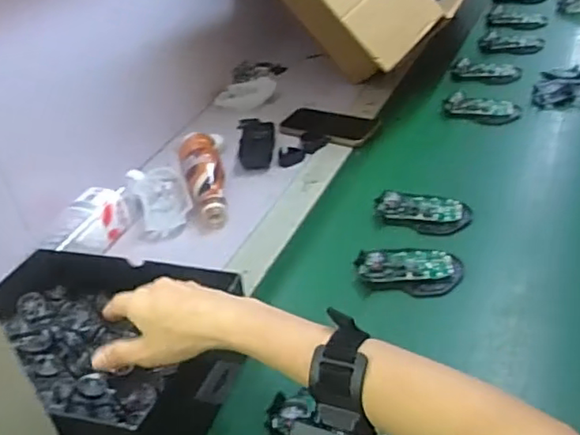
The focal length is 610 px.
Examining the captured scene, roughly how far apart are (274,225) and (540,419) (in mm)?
517

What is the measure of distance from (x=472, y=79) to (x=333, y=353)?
3.075 ft

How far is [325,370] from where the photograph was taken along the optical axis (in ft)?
1.28

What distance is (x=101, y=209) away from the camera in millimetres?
788

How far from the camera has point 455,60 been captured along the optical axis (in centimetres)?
126.7

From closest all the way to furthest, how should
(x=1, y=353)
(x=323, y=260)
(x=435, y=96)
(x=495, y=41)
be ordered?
(x=1, y=353), (x=323, y=260), (x=435, y=96), (x=495, y=41)

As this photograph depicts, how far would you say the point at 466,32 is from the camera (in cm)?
151.5

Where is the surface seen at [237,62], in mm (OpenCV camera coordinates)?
(-111, -325, 1292)

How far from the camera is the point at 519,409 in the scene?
35.0 centimetres

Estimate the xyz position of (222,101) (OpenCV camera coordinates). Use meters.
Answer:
(-0.130, -0.223, 1.182)

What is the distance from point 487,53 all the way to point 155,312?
1.09 metres

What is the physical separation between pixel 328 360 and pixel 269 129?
679 mm

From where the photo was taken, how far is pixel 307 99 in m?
1.14

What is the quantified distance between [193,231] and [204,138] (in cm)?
16.8

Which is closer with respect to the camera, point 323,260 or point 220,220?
point 323,260

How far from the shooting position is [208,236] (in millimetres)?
823

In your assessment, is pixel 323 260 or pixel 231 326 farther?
pixel 323 260

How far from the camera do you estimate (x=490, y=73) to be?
1.20m

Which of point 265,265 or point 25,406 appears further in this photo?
point 265,265

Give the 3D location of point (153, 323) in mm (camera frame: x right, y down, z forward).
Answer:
(-102, 80, 460)

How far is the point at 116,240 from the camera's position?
81.9 centimetres

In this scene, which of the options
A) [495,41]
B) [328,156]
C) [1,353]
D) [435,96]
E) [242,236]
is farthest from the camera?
[495,41]

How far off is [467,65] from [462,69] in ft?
0.08
